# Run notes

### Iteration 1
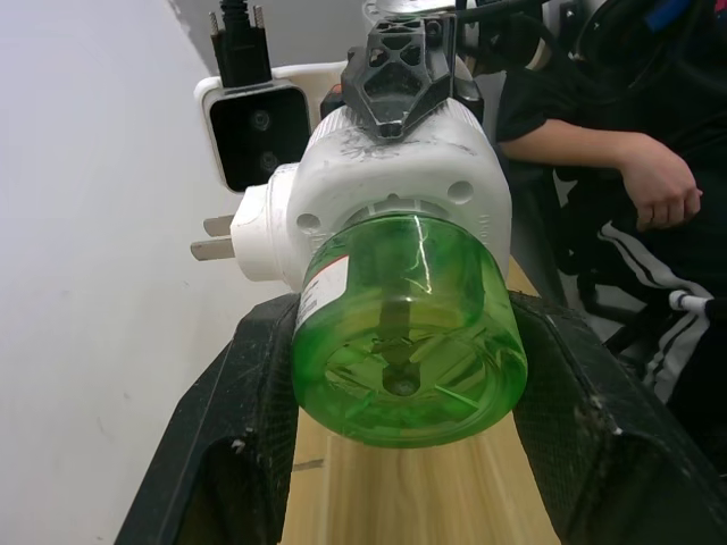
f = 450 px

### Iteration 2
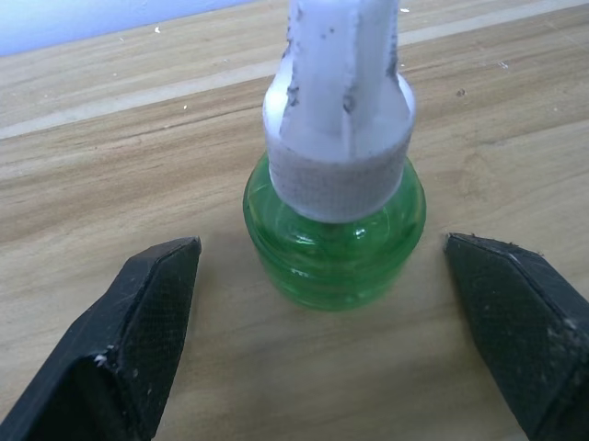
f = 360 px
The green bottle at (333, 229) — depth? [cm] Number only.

7.4

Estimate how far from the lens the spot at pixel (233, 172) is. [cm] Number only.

13.0

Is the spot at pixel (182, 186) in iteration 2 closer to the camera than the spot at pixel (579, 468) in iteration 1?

no

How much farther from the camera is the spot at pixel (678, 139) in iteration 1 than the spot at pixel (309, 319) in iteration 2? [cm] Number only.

64.9

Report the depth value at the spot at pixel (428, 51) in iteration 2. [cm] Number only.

15.6

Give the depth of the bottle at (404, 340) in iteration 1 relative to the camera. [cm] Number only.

7.1

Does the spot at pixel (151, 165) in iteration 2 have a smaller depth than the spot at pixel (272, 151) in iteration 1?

yes

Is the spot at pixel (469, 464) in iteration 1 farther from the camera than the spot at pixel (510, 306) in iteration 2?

yes

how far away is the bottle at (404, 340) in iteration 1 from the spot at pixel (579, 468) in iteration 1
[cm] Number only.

3.1

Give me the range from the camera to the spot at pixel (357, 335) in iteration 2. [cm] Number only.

9.6

